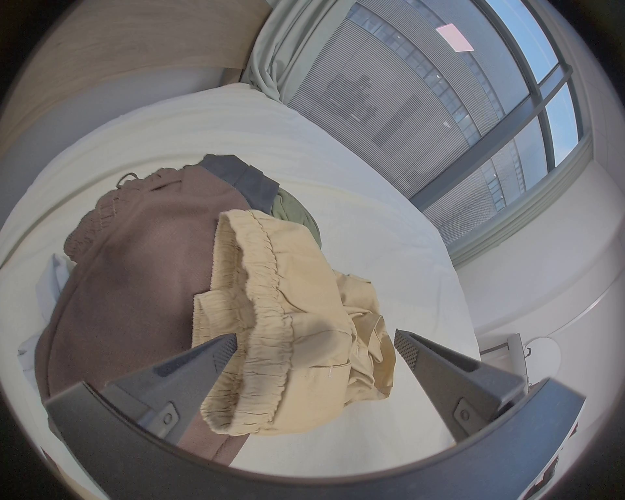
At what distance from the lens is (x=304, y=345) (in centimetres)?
10.6

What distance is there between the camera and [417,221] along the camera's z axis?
1.003 m

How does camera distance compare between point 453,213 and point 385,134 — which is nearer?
point 385,134

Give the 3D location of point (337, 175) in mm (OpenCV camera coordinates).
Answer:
(91, -265, 564)

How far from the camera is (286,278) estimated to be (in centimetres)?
14.2

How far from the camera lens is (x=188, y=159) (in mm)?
237

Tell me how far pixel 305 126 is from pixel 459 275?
7.283 feet

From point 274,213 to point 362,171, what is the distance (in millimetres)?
740

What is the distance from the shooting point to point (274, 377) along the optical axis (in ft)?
0.287

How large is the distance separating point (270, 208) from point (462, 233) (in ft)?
6.922

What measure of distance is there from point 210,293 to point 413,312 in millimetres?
486

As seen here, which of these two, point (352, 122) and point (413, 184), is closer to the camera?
point (352, 122)

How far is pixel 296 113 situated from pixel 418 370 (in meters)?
1.124

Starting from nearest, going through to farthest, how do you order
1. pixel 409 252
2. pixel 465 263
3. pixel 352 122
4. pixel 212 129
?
pixel 212 129 < pixel 409 252 < pixel 352 122 < pixel 465 263

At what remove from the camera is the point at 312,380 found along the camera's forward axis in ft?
0.319

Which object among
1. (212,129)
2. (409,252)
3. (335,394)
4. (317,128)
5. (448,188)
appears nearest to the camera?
(335,394)

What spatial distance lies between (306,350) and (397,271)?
443 millimetres

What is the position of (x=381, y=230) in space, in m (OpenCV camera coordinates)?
(0.231, -0.066, 0.534)

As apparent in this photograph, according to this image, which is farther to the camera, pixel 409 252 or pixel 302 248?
pixel 409 252

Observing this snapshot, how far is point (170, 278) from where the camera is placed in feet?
0.393

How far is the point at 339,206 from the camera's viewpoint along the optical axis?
0.451 m

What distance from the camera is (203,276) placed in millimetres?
145

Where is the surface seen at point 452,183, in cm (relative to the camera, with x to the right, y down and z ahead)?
(112.9, -53.5, 105.0)
